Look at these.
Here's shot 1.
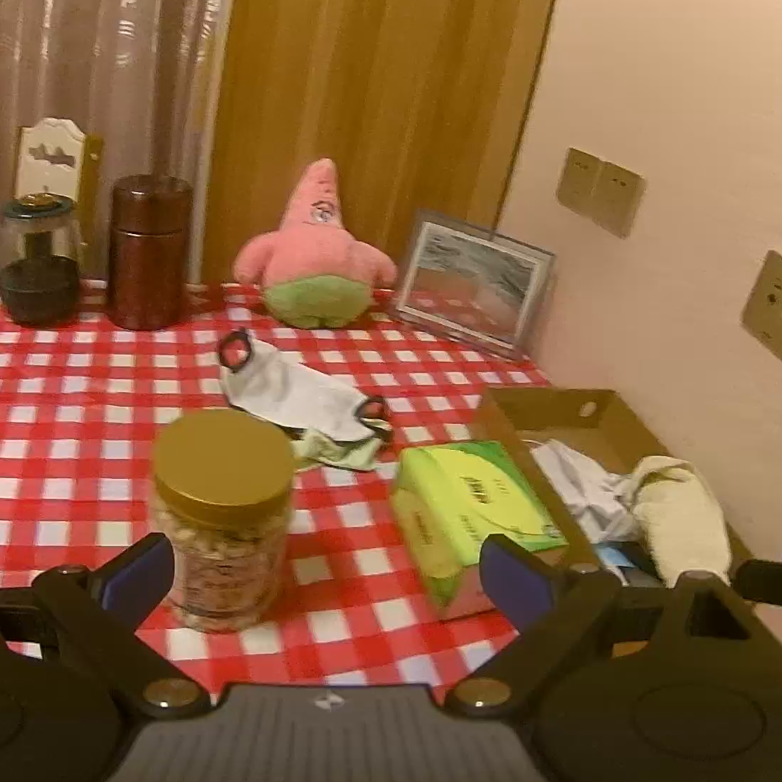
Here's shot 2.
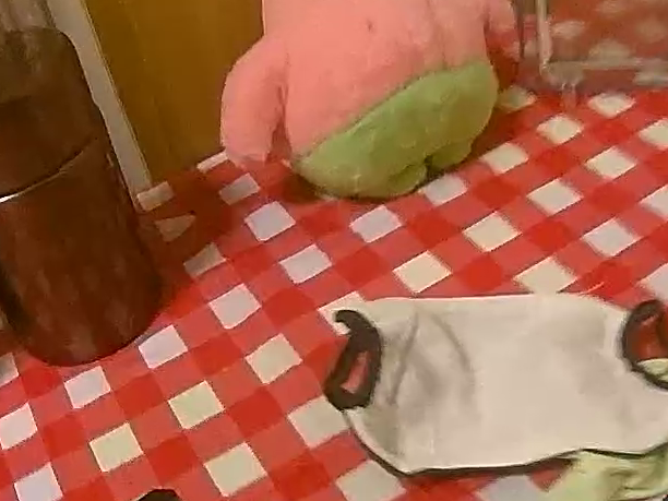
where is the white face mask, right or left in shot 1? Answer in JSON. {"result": "left"}
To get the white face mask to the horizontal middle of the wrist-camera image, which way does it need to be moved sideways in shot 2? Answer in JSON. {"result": "left"}
